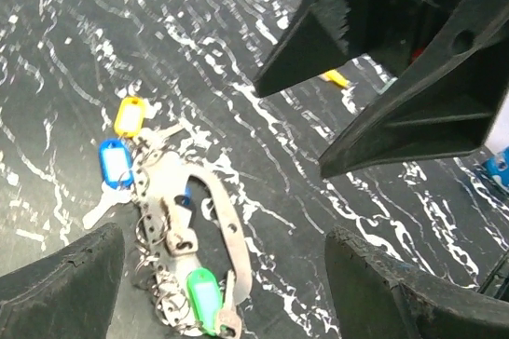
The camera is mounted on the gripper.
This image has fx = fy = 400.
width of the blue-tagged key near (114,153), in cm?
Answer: 2.5cm
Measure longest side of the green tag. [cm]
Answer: 4.8cm
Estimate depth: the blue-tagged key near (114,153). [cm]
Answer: 32.3cm
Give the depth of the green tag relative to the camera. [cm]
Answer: 29.1cm
